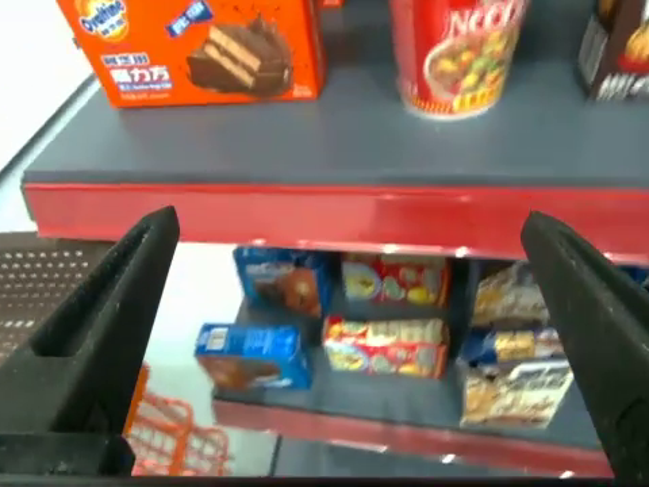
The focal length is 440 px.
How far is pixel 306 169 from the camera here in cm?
27.6

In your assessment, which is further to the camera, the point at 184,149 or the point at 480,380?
the point at 480,380

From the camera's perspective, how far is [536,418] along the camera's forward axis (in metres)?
0.544

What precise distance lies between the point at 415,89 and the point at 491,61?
4.8 centimetres

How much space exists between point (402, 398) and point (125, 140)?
47.6 centimetres

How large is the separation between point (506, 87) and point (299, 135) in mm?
146

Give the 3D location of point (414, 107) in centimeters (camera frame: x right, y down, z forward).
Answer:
(6.0, -9.1, 30.0)

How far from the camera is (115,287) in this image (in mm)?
90

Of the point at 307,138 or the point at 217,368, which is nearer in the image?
the point at 307,138

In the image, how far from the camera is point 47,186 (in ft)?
1.039

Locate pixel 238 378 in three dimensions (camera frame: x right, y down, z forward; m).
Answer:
(-0.122, 0.190, 0.622)

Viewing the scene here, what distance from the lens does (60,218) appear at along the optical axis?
331mm

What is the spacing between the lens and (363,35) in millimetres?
392

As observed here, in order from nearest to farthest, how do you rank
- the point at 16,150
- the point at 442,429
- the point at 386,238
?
1. the point at 386,238
2. the point at 442,429
3. the point at 16,150

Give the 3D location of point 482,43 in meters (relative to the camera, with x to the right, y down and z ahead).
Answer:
(0.087, -0.111, 0.247)

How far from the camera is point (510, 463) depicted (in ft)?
1.873

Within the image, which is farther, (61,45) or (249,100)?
(61,45)

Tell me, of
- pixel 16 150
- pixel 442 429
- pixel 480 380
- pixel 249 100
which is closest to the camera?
pixel 249 100

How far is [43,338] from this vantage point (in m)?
0.078

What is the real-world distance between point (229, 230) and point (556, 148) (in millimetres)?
208

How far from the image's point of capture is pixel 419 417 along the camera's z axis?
0.591 meters

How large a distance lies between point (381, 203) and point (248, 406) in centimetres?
46.8

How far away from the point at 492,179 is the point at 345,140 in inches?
3.78
